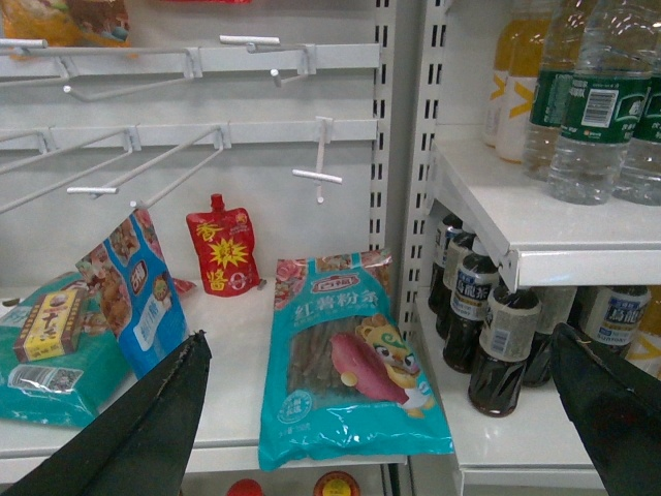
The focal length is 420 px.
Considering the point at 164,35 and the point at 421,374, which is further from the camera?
the point at 164,35

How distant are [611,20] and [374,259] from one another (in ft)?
1.491

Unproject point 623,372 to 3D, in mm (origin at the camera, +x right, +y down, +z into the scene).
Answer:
(55, 22, 80)

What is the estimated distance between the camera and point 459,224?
0.647 m

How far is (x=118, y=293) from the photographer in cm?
40.1

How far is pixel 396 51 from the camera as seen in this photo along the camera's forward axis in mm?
600

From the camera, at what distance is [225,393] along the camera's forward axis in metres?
0.516

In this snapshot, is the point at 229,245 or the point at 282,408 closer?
the point at 282,408

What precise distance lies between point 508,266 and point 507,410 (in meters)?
0.287

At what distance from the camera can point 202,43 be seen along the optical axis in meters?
0.555

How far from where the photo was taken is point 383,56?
1.947ft

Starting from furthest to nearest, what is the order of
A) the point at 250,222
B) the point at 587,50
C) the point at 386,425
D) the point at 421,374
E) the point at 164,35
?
the point at 250,222 → the point at 164,35 → the point at 421,374 → the point at 386,425 → the point at 587,50

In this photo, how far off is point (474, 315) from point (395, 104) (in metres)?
0.339

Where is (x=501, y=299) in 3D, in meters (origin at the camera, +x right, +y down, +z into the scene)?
(0.190, 0.049, 0.484)

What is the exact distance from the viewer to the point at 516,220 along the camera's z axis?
0.382 metres

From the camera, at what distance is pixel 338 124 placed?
605 millimetres

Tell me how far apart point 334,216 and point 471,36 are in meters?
0.336
